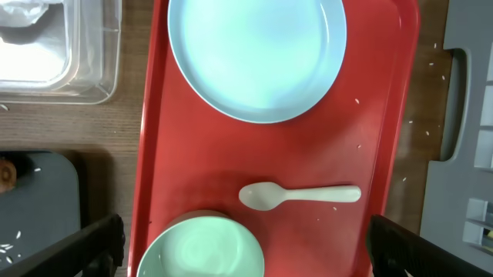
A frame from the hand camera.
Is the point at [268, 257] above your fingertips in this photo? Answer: no
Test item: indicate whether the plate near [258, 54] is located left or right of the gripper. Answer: right
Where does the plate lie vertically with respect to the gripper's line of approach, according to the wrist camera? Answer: up 1.5 inches
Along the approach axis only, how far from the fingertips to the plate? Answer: approx. 8.1 inches
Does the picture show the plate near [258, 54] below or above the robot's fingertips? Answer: above
